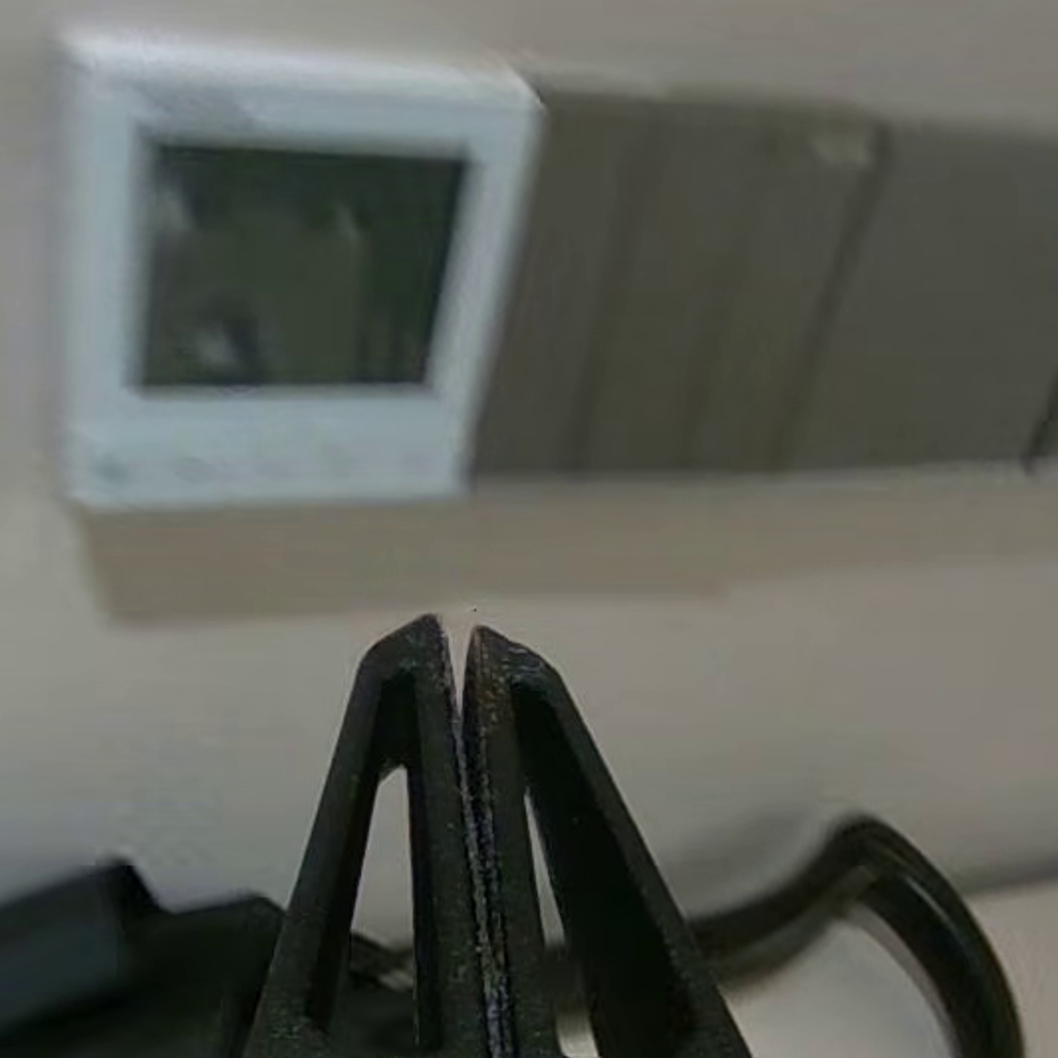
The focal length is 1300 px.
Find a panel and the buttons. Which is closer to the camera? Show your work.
Panel: pixel (290, 263), depth: about 24.4 cm
Buttons: pixel (268, 463), depth: about 26.9 cm
Depths: 24.4 < 26.9
Closer to the camera: panel
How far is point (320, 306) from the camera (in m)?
0.251
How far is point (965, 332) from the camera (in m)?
0.310
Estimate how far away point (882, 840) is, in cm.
41.9
